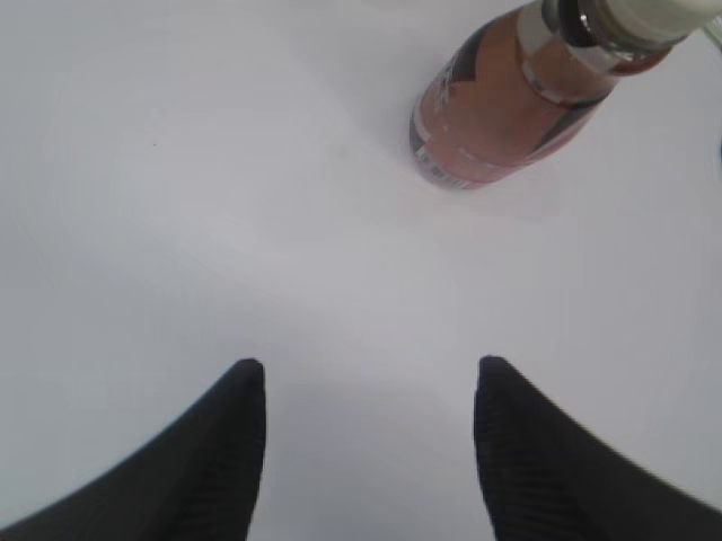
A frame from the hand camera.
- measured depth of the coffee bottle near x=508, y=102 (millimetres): 190
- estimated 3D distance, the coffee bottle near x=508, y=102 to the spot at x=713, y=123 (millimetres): 190
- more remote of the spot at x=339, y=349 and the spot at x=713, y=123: spot at x=713, y=123
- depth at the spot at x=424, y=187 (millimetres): 279
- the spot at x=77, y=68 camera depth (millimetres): 253
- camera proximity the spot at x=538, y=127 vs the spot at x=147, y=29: spot at x=538, y=127
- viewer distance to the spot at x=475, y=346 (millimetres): 279
